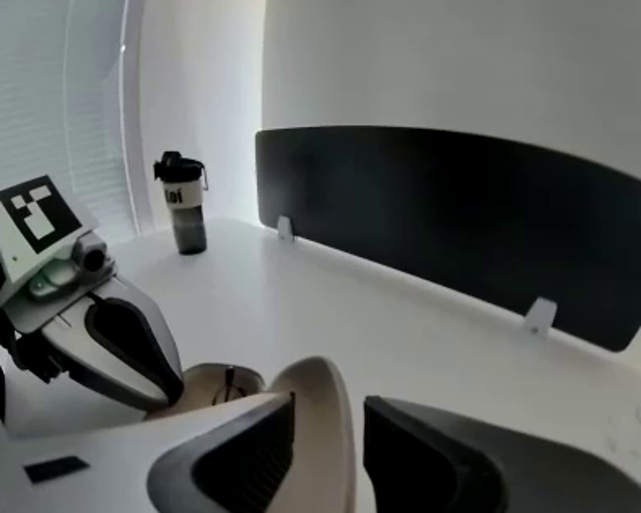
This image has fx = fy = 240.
> Depth reading at the point at (383, 328)? Give it in millimeters.
317
> Between the point at (355, 373) and the point at (239, 152), which is nearer the lens?
point at (355, 373)
> How far is the point at (246, 293) from where the picture was taken? Give it in millimeters.
382
